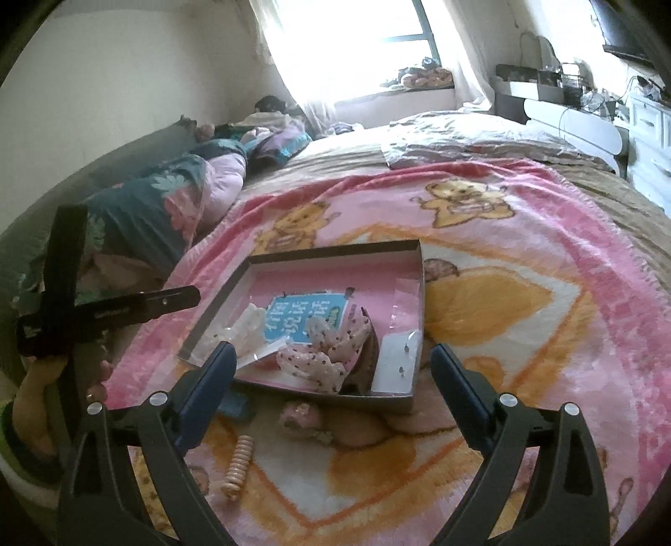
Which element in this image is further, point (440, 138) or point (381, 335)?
point (440, 138)

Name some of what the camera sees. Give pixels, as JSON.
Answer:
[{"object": "beige spiral hair tie", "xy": [240, 466]}]

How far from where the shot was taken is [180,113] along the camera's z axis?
5.560 ft

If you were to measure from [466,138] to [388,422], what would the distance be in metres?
0.979

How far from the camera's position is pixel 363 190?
61.4 cm

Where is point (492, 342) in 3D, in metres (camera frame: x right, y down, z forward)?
(0.167, 0.069, 0.225)

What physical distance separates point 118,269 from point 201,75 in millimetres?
2721

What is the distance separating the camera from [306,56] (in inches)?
76.54

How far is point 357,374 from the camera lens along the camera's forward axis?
8.74 inches

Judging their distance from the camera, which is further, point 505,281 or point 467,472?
point 505,281

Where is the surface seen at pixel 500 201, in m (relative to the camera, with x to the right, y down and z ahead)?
(0.327, -0.144, 0.409)

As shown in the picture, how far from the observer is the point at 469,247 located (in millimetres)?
347

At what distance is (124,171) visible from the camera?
111.5 cm

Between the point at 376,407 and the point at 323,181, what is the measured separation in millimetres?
621

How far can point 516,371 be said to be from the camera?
0.189m

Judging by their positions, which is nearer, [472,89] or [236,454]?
[236,454]

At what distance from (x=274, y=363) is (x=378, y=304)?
0.484 ft

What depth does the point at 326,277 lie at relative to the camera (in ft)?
1.283
